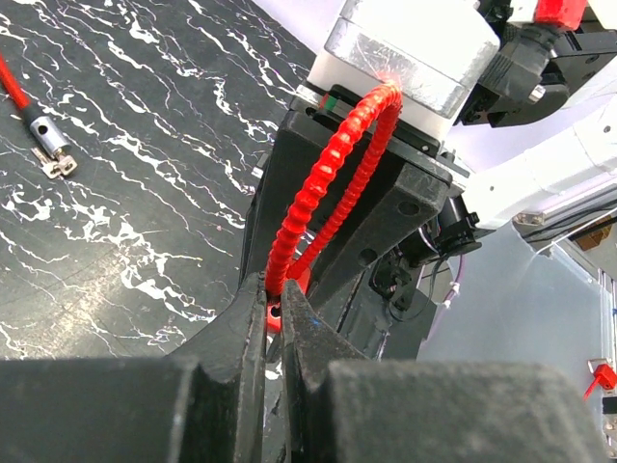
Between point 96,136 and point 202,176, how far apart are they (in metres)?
0.131

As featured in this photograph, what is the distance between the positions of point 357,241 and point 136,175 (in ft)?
1.224

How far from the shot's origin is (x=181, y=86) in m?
0.564

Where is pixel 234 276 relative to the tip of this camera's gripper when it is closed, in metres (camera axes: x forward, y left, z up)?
(0.339, 0.075, -0.034)

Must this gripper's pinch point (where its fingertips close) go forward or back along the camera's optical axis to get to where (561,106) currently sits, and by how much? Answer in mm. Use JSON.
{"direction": "forward", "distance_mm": 104}

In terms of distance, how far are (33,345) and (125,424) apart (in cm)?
41.0

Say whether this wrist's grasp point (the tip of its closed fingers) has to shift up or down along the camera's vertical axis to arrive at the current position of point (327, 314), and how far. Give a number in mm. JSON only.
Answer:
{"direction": "down", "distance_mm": 88}

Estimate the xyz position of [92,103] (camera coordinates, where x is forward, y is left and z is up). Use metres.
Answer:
(0.484, 0.260, 0.154)

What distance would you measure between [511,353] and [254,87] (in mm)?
582

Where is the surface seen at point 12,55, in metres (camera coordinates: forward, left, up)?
(0.456, 0.342, 0.204)

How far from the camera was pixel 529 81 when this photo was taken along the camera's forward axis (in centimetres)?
11.9

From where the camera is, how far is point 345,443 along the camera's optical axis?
0.104ft

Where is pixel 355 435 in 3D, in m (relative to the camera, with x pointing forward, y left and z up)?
(0.031, -0.003, -0.015)

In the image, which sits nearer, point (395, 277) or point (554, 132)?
point (395, 277)

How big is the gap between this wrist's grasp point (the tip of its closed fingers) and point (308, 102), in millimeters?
73

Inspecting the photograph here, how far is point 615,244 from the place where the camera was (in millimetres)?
2934

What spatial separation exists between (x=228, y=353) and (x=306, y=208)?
0.050 m

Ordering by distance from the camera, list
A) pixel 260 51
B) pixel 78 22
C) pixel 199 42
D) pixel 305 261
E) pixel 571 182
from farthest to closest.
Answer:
pixel 260 51
pixel 199 42
pixel 78 22
pixel 571 182
pixel 305 261

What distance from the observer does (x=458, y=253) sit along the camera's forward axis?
1.837ft

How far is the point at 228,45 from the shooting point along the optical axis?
0.645 metres

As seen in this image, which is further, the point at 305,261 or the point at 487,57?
the point at 305,261

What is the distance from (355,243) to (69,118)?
1.400ft

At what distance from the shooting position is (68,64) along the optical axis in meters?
0.488

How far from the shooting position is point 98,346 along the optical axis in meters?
0.382

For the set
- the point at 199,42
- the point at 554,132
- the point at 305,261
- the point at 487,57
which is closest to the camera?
the point at 487,57

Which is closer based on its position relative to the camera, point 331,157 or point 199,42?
point 331,157

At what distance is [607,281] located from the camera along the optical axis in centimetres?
94.1
